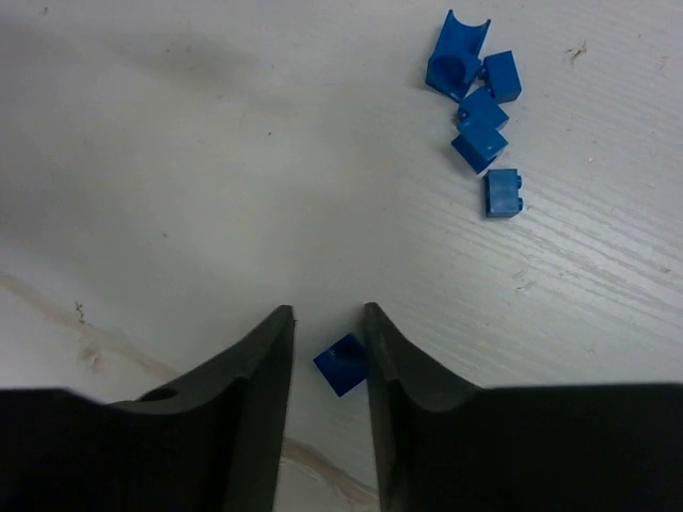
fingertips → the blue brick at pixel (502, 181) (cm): 8
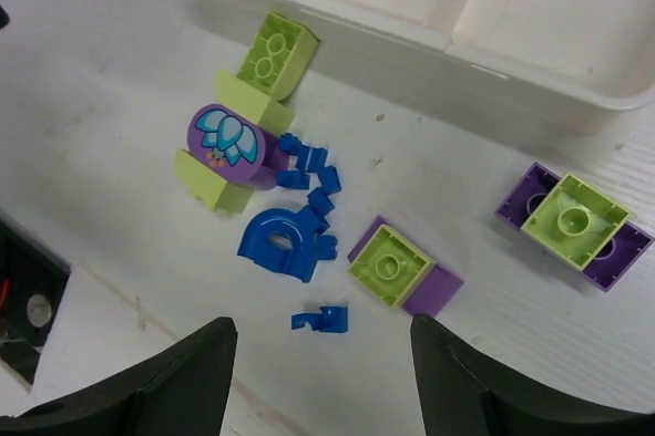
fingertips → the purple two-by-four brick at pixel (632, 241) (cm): 15
